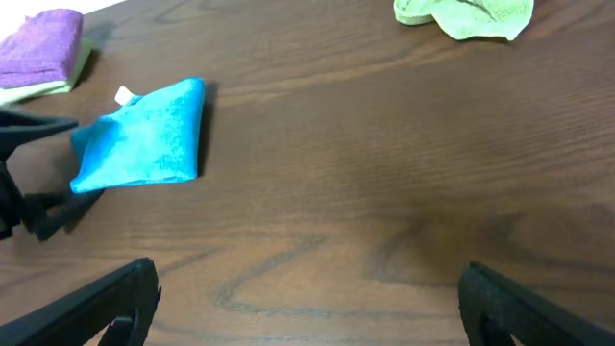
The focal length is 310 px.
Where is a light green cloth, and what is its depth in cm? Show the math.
Position in the image: (468, 18)
Edge pixels: (397, 20), (528, 20)
Size in the image = 528 − 397 = 131 px
Real size ≈ 13.1 cm
Distance from the camera = focal length × real size / size in the image = 310 × 13.1 / 131 = 31.0 cm
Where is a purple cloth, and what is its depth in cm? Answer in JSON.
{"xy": [39, 51], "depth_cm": 47.1}
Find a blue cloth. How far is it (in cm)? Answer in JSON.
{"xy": [135, 148], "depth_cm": 34.2}
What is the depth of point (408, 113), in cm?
31.4
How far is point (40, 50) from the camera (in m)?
0.47
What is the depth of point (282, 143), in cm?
33.9
